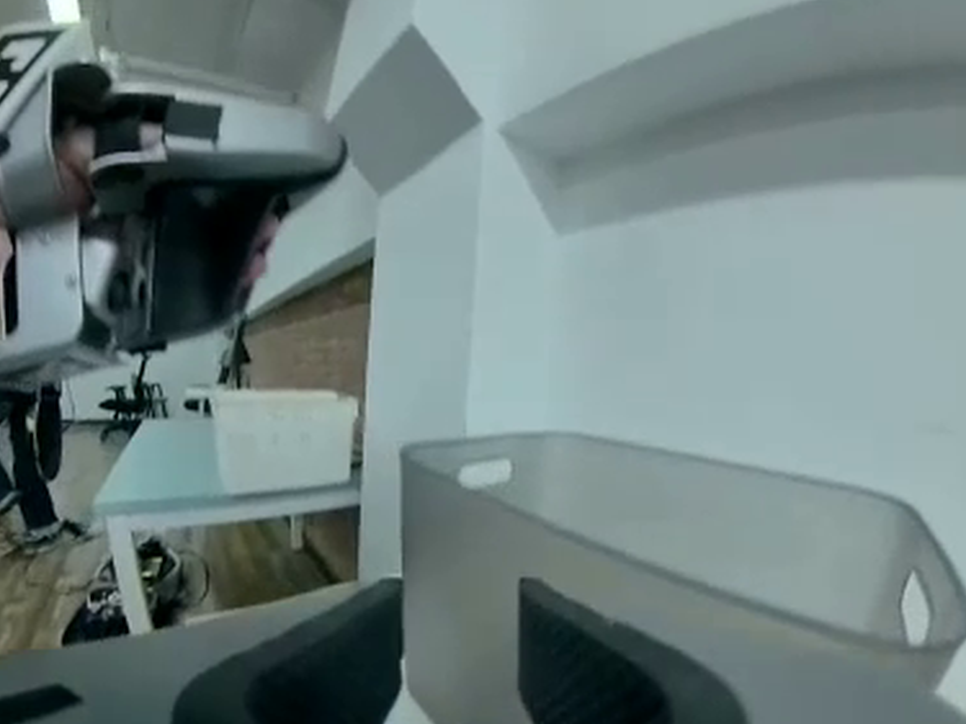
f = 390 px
Tell me the width of the white basket in the real world.
A: 18.2 cm B: 30.6 cm C: 10.8 cm
B
Tell me how far into the scene the white basket sits, measured from the camera.
A: 180.1 cm B: 82.9 cm
B
